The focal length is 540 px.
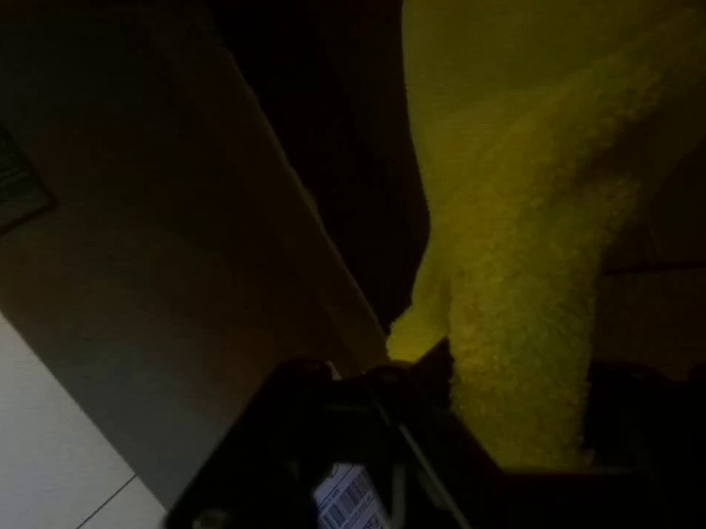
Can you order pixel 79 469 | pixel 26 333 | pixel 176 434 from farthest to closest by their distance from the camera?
1. pixel 79 469
2. pixel 176 434
3. pixel 26 333

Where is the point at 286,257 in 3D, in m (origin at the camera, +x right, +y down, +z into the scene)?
(-0.040, -0.004, 0.335)

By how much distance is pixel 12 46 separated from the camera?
24.6 centimetres

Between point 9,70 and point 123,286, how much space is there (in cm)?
10.5

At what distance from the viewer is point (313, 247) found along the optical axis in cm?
34.3

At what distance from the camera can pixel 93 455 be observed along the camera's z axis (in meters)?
1.510

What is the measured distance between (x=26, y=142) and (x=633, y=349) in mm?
387

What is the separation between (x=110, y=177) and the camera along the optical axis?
271 mm

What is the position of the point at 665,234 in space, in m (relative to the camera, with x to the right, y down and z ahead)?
(0.191, -0.019, 0.317)

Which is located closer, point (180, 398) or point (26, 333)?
point (26, 333)

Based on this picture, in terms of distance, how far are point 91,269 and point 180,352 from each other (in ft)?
0.200

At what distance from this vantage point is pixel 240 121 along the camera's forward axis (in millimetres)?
310

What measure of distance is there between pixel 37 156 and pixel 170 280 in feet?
0.266

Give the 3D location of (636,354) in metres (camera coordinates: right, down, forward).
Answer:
(0.206, 0.066, 0.379)

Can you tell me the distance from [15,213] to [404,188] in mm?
221

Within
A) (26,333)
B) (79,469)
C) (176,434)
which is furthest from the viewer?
(79,469)

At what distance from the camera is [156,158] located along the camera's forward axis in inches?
11.16

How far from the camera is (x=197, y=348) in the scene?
0.297m

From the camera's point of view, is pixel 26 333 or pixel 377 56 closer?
pixel 26 333

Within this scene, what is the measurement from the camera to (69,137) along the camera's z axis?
25.9cm

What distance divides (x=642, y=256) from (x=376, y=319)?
17.9cm

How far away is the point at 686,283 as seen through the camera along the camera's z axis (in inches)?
12.85

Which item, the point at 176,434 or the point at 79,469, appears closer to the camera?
the point at 176,434
